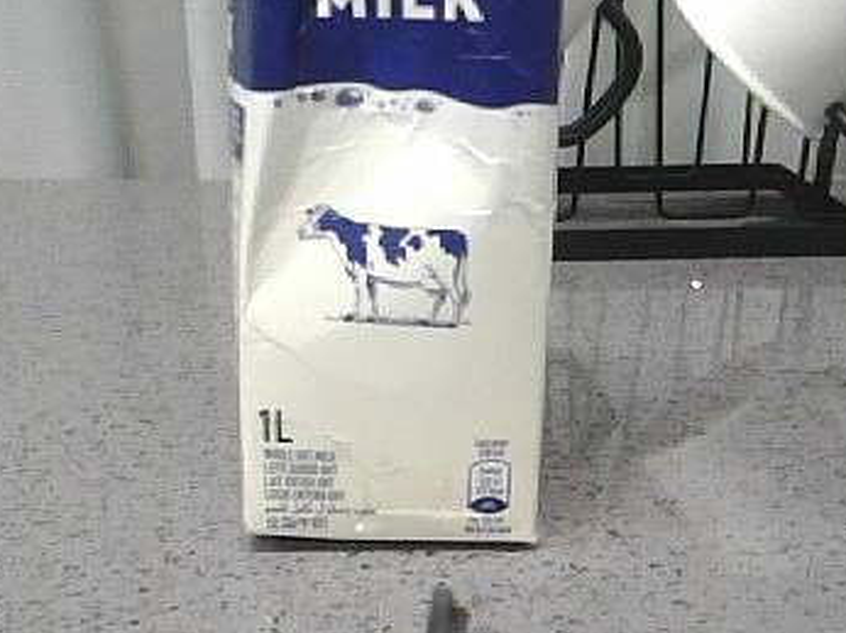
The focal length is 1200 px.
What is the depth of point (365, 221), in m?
0.266
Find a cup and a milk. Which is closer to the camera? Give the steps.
Cup: at (808, 3), depth ≈ 47.1 cm
Milk: at (394, 64), depth ≈ 25.3 cm
Comparison: 25.3 < 47.1
Closer: milk
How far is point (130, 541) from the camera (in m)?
0.308
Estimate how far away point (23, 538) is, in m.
0.309
